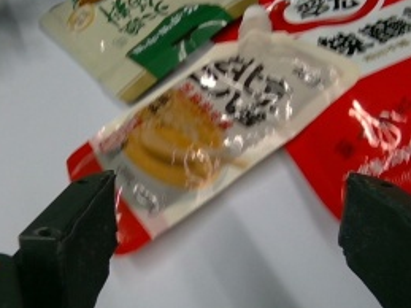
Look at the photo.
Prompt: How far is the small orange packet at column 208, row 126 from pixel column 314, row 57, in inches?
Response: 3.1

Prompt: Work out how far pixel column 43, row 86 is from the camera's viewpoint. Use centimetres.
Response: 27.4

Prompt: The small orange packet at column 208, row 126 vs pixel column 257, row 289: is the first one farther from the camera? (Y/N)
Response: Y

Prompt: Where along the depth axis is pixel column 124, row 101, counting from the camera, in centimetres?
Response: 23.2

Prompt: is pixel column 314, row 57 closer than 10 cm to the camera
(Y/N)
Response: N

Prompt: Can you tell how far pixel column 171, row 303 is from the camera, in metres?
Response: 0.153

